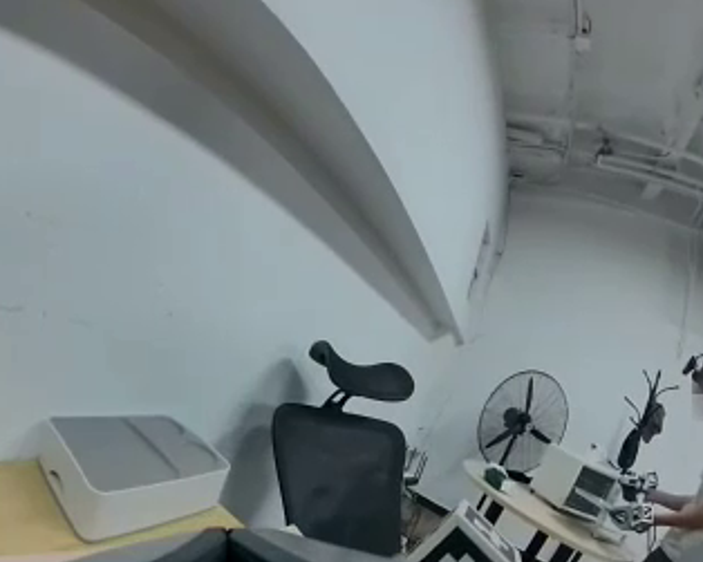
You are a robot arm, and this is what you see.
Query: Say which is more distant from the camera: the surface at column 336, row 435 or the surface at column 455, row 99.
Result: That's the surface at column 455, row 99.
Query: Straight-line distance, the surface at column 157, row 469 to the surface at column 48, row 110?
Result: I get 54.8 cm.
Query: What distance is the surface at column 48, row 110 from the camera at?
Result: 33.3 cm.
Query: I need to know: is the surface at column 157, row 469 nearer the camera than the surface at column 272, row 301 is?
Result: Yes
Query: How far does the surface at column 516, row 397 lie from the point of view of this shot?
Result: It's roughly 278.4 cm from the lens.
